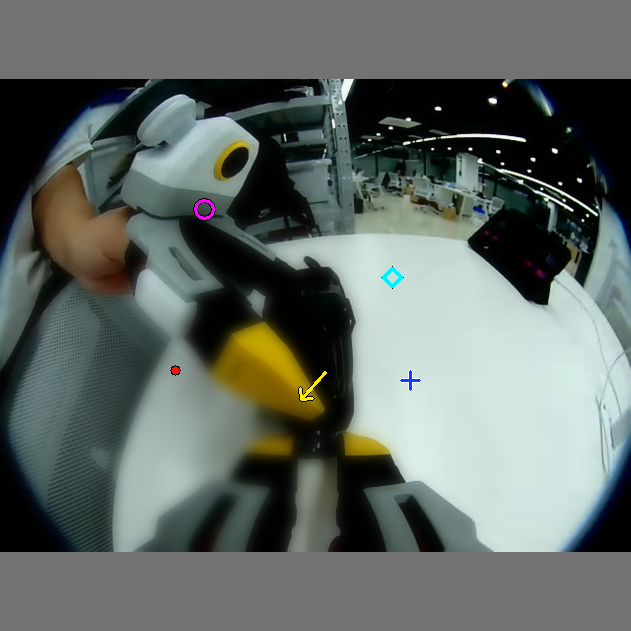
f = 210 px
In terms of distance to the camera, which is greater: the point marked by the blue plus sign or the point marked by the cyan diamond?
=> The point marked by the cyan diamond.
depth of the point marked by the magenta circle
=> 102 millimetres.
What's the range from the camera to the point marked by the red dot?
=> 183 millimetres.
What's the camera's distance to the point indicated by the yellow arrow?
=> 83 millimetres.
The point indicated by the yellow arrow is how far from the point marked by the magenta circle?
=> 126 millimetres.
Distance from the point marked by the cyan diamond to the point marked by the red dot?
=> 288 millimetres.
